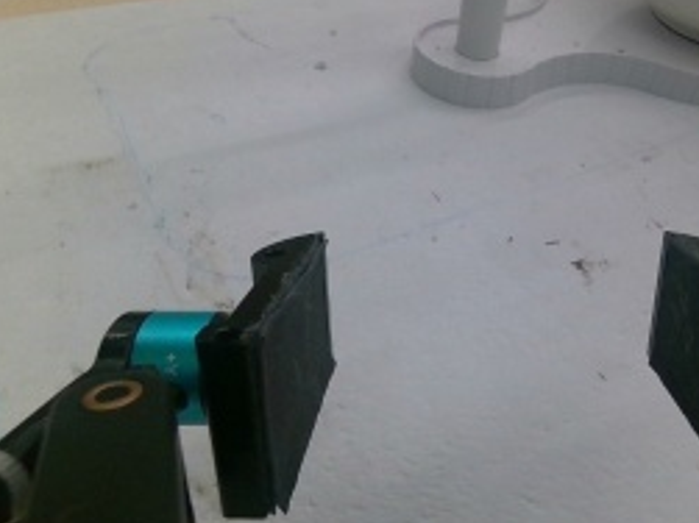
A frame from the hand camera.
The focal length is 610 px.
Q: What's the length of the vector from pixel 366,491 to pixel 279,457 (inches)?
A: 2.9 inches.
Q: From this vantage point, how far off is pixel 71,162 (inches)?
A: 9.4 inches.
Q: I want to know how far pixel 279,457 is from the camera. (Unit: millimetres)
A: 82 millimetres.
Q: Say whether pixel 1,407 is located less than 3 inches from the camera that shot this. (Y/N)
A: N.
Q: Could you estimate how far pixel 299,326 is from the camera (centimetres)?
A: 9.1 centimetres.
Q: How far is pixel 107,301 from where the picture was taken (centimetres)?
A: 19.1 centimetres.
